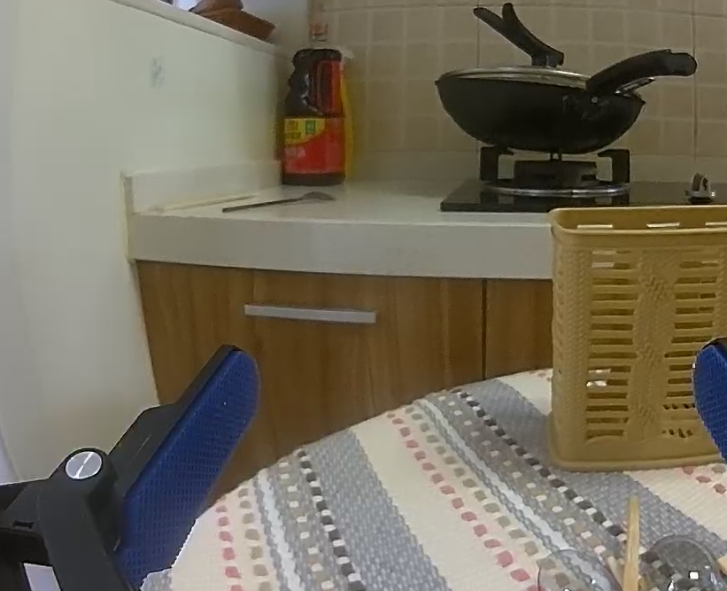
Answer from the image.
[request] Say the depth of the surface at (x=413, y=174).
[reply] About 42.0 in
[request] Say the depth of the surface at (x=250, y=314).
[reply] About 22.6 in
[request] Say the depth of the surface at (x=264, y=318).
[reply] About 22.6 in
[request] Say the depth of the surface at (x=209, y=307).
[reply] About 23.2 in
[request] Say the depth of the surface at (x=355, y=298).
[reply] About 21.2 in
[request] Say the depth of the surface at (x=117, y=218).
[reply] About 22.2 in
